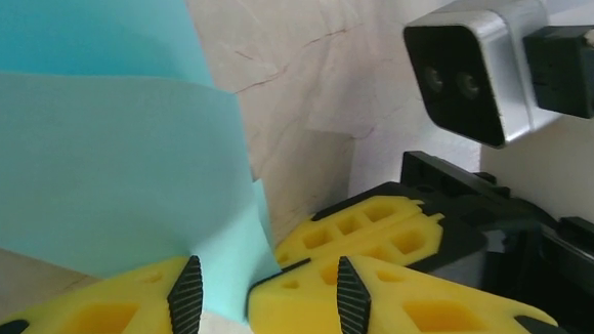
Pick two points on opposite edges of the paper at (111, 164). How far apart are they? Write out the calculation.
Physical size ≈ 4.3 cm
Edge pixels: (79, 270), (139, 77)
Size in the image = sqrt((139 - 79)^2 + (270 - 77)^2) = 202 px
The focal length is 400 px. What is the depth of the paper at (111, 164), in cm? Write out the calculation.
Depth = focal length * physical size / size in the image = 400 * 4.3 / 202 = 8.5 cm
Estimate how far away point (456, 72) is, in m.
0.12
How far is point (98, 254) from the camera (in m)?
0.09
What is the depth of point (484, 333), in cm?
5.8
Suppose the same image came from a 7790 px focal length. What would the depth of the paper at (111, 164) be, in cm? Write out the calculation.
Depth = focal length * physical size / size in the image = 7790 * 4.3 / 202 = 165.8 cm
